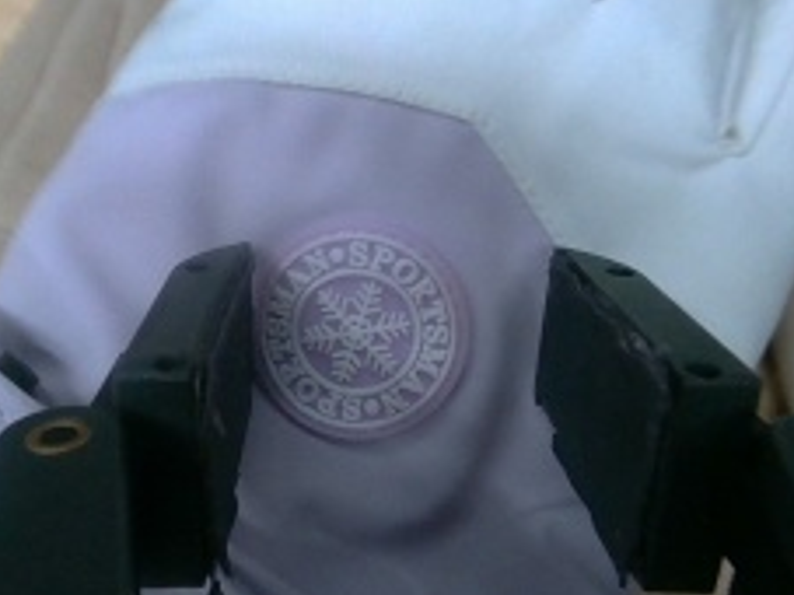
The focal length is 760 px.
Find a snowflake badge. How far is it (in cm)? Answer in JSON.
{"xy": [365, 337], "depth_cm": 9.3}
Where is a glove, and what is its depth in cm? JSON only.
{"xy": [480, 61], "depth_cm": 10.4}
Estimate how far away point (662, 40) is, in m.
0.11
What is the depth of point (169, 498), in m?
0.07
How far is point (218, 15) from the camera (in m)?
0.11
